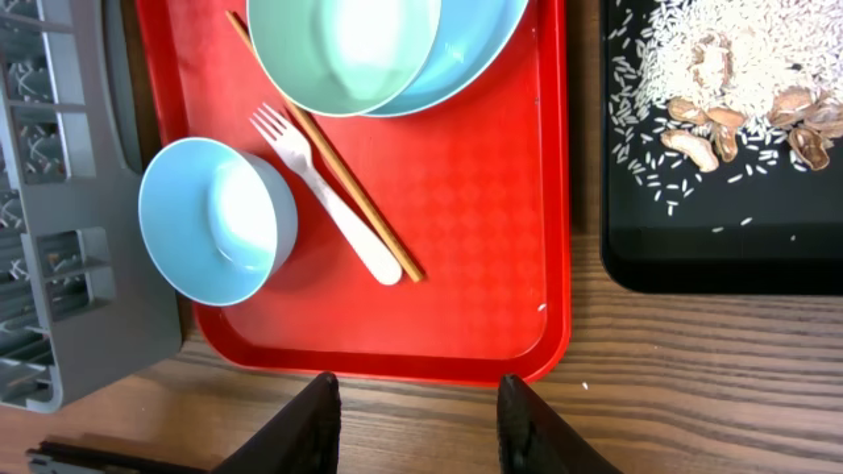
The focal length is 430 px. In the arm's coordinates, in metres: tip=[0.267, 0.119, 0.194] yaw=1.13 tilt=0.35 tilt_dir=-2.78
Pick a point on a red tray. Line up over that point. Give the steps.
Red tray: at (461, 165)
Where the gripper would land: (497, 234)
Error right in the image ≈ -0.025 m
Error up in the image ≈ 0.047 m
Image right, in the arm's axes = (cos(yaw), sin(yaw)) = (cos(1.13), sin(1.13)) = (0.427, 0.904)
Image up, in the arm's axes = (-sin(yaw), cos(yaw)) = (-0.904, 0.427)
Move = error right * image right + error up * image up = -0.025 * (0.427, 0.904) + 0.047 * (-0.904, 0.427) = (-0.053, -0.003) m
Target = tip + move = (0.267, 0.119) + (-0.053, -0.003) = (0.214, 0.116) m
Length of the move = sqrt((-0.053)^2 + (-0.003)^2) = 0.053 m
Lined up before the move (within 0.02 m)? 0.053 >= 0.02, so no
